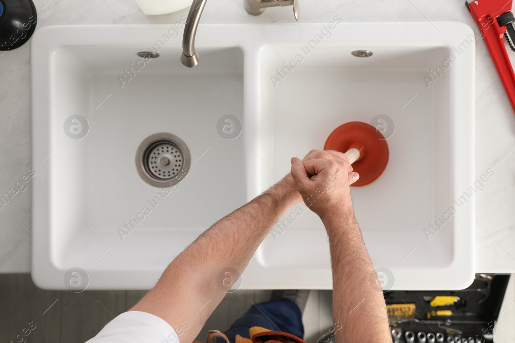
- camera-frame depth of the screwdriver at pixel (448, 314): 1180 mm.
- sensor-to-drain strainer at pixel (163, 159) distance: 942 mm.
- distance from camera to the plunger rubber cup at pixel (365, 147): 914 mm.
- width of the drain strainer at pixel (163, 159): 113 mm.
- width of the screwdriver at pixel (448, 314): 20 mm.
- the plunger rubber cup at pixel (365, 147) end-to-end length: 126 mm.
